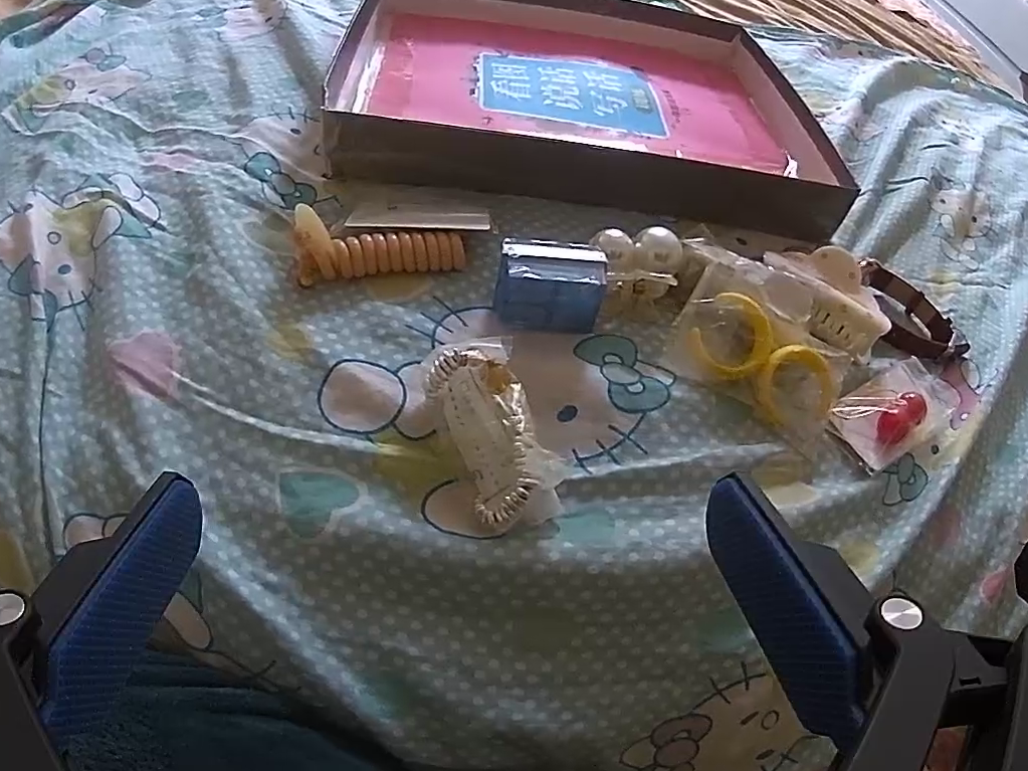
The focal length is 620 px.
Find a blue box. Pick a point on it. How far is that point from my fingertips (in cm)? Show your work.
Where the fingertips would meet: pixel (449, 474), depth: about 13.1 cm
Blue box: pixel (549, 285), depth: about 24.0 cm
Forward = object depth - fingertip depth = 24.0 - 13.1 = 10.9 cm
Right of the fingertips: about 3.9 cm
Down from the fingertips: about -4.5 cm
Distance = sqrt(forward^2 + right^2 + down^2) = sqrt(10.9^2 + 3.9^2 + (-4.5)^2) = 12.4 cm
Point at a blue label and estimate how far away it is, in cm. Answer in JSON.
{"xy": [577, 90], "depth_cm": 38.2}
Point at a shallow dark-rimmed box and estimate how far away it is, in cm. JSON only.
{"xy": [459, 81], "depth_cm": 37.9}
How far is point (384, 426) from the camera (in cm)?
22.2
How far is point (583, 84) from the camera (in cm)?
38.8
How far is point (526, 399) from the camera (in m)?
0.216
